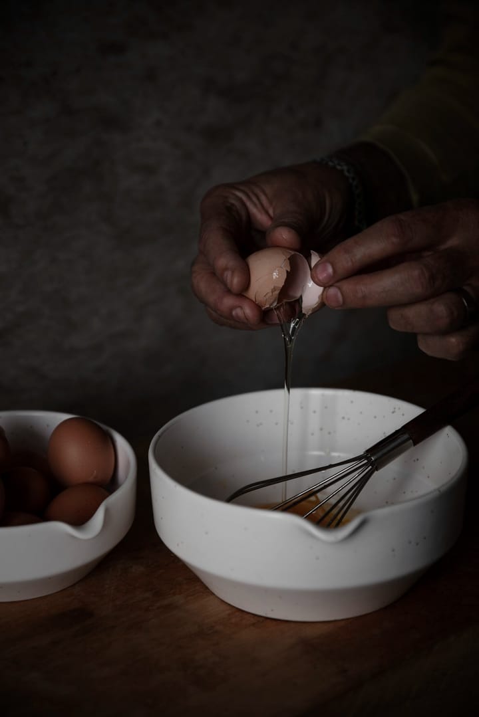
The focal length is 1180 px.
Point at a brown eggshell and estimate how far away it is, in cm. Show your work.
Pixel: (81, 452)
Opposite edges: (56, 426), (108, 482)
Span in pixels = √((108 − 56)² + (482 − 426)²) = 76 px
True span ≈ 4.8 cm
Depth = focal length × true span / span in pixels = 1180 × 4.8 / 76 = 74.5 cm
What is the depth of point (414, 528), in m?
0.635
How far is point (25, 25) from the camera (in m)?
1.058
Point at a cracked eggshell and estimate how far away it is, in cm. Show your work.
Pixel: (281, 279)
Opposite edges: (247, 266), (322, 292)
Span in pixels = √((322 − 247)² + (292 − 266)²) = 79 px
True span ≈ 5.1 cm
Depth = focal length × true span / span in pixels = 1180 × 5.1 / 79 = 76.2 cm
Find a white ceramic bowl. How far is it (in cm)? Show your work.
Pixel: (291, 541)
Opposite edges: (152, 488), (462, 517)
Span in pixels = √((462 − 152)² + (517 − 488)²) = 311 px
True span ≈ 17.4 cm
Depth = focal length × true span / span in pixels = 1180 × 17.4 / 311 = 66.0 cm
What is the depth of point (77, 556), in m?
0.674
